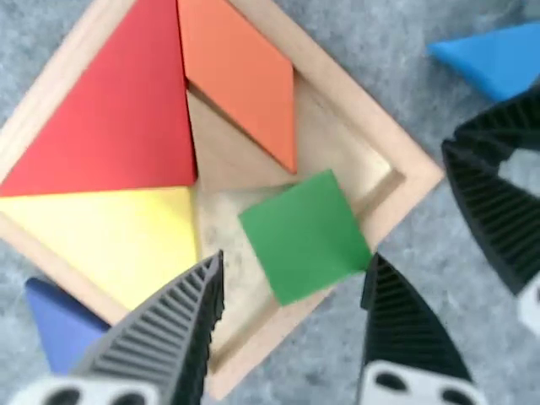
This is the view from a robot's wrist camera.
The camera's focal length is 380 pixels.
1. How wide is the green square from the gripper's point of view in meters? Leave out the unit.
0.036
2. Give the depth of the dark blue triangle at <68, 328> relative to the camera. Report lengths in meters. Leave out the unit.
0.147
